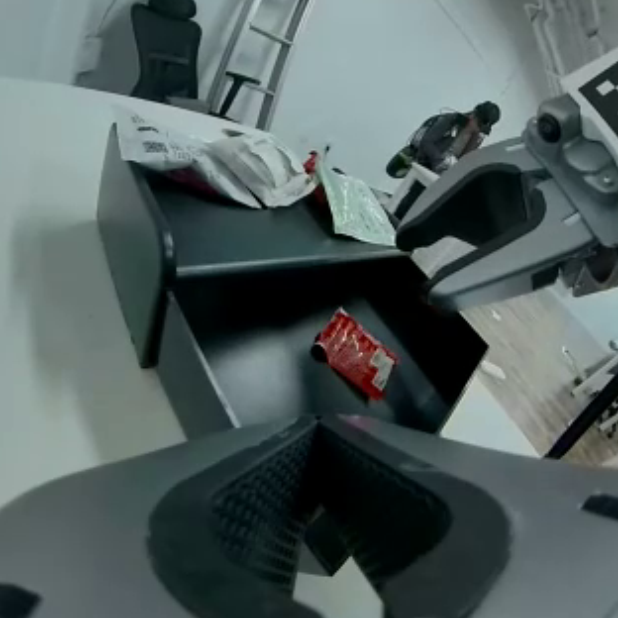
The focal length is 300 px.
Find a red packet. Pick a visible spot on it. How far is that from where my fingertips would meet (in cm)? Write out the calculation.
Where the fingertips would meet: pixel (337, 408), depth: about 11.0 cm
Red packet: pixel (355, 351), depth: about 22.9 cm
Forward = object depth - fingertip depth = 22.9 - 11.0 = 11.9 cm
Right of the fingertips: about 2.2 cm
Down from the fingertips: about 1.0 cm
Straight-line distance = sqrt(forward^2 + right^2 + down^2) = sqrt(11.9^2 + 2.2^2 + 1.0^2) = 12.1 cm
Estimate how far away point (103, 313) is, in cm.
16.3
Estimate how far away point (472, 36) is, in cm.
259.8
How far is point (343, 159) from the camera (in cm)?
305.5
